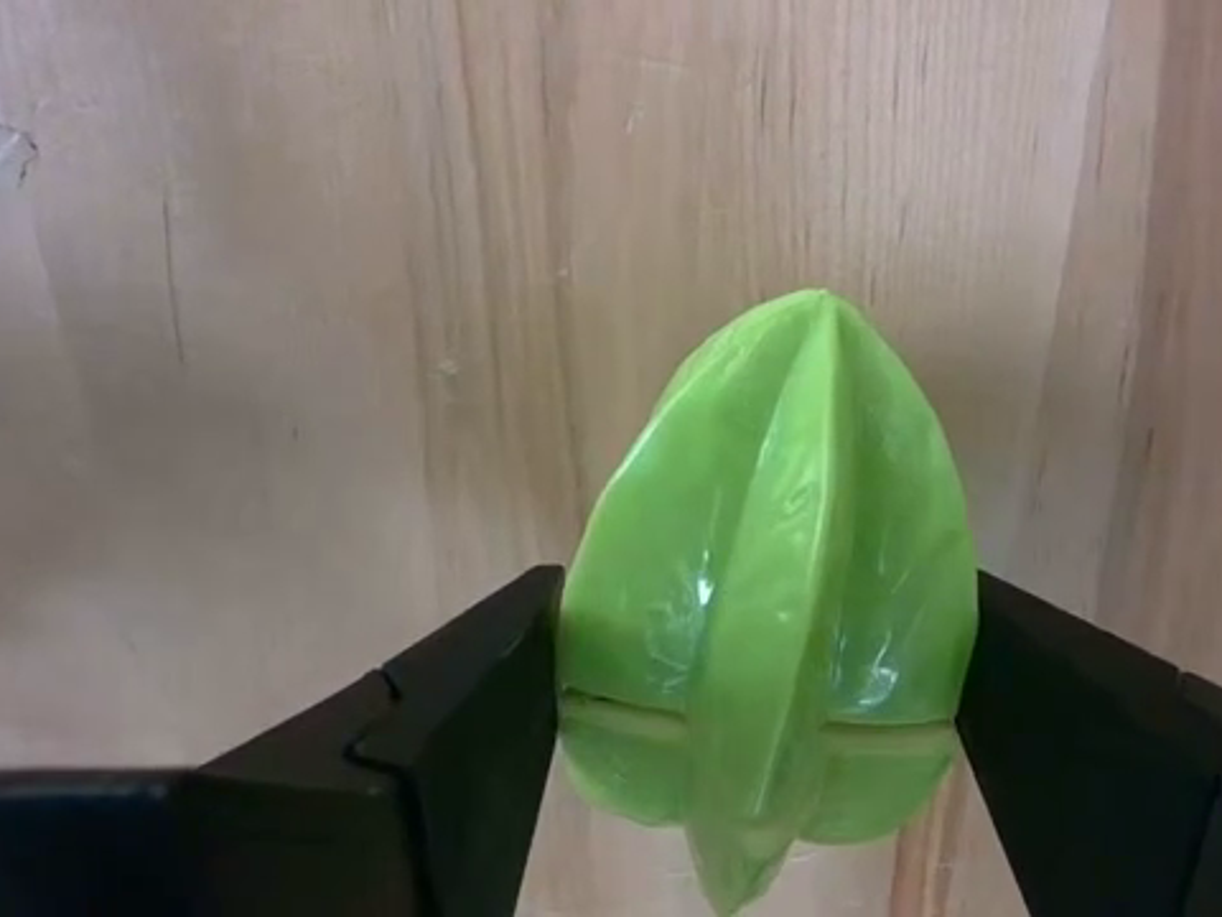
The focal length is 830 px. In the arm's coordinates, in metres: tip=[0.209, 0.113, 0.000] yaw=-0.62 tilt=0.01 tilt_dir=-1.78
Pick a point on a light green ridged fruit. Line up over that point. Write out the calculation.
Light green ridged fruit: pixel (765, 574)
Spot straight below the gripper: (769, 610)
Offset right in the picture: about -0.003 m
Offset up in the picture: about 0.016 m
Picture right, in the arm's axes = (cos(yaw), sin(yaw)) = (cos(-0.62), sin(-0.62)) = (0.814, -0.581)
Picture up, in the arm's axes = (-sin(yaw), cos(yaw)) = (0.581, 0.814)
Move = offset right * picture right + offset up * picture up = -0.003 * (0.814, -0.581) + 0.016 * (0.581, 0.814) = (0.007, 0.015) m
Goal = tip + move = (0.209, 0.113) + (0.007, 0.015) = (0.216, 0.128) m
Distance to move = sqrt(0.007^2 + 0.015^2) = 0.017 m
Lined up to begin with (within 0.02 m)? 0.017 < 0.02, so yes
